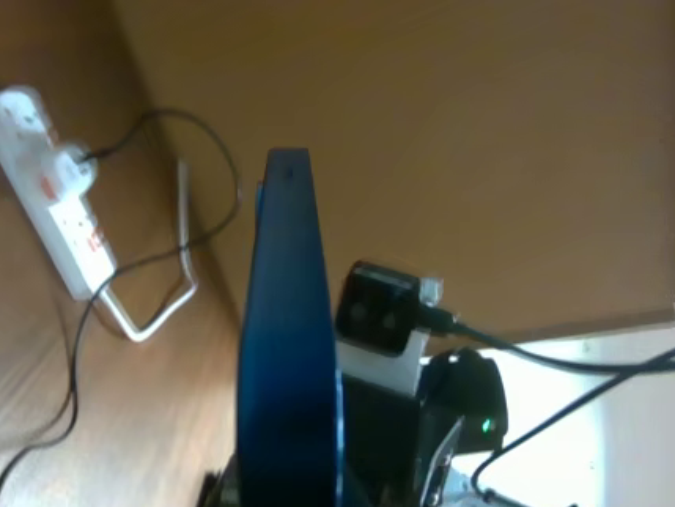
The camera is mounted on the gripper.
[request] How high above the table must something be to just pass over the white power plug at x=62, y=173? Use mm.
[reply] approx. 60 millimeters
